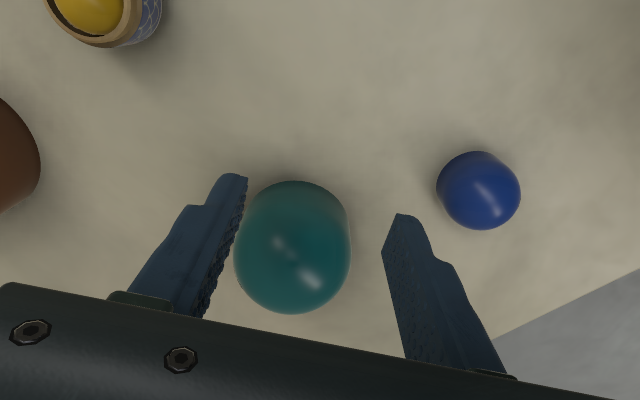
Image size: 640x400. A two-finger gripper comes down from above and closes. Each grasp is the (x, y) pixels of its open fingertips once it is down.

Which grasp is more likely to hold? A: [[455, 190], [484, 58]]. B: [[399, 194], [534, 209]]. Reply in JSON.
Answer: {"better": "B", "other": "finger_hits_object"}

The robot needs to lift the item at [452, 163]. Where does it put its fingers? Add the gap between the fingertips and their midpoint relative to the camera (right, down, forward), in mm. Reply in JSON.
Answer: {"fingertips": [[429, 217], [519, 151]], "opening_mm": 65, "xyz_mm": [93, -8, 233]}

